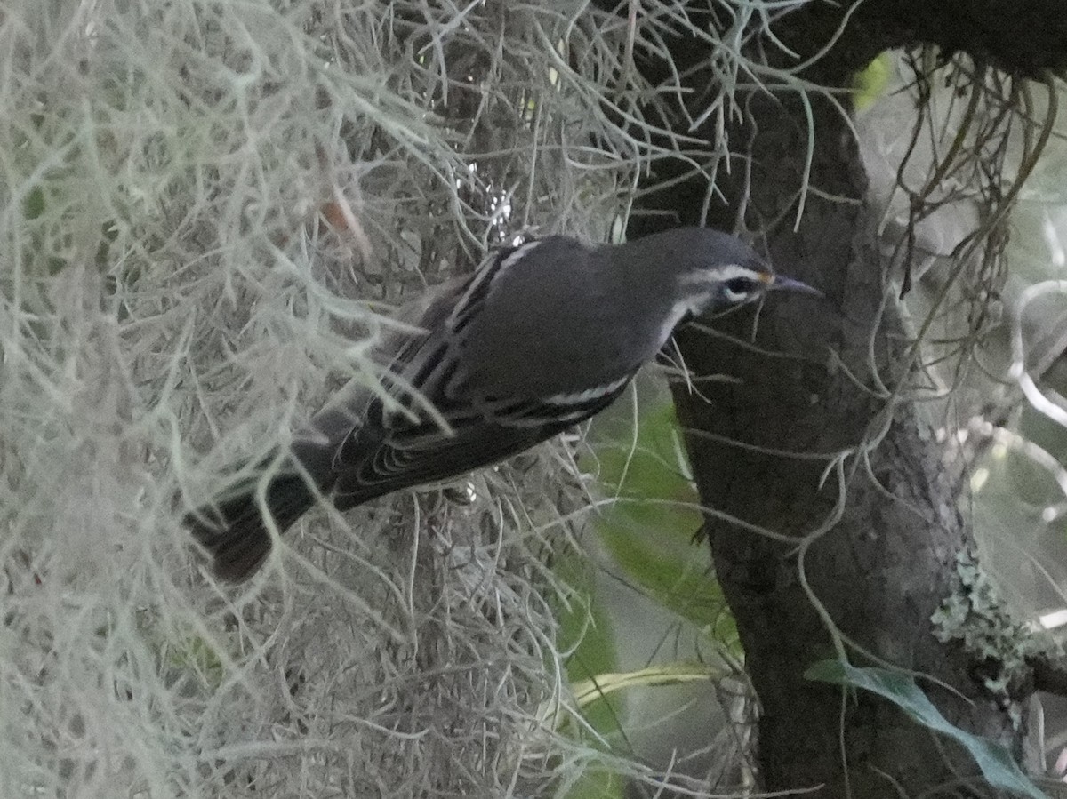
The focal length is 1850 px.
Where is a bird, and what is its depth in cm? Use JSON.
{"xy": [491, 372], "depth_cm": 36.1}
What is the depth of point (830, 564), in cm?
36.7
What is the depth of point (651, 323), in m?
0.364
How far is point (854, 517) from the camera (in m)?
0.366
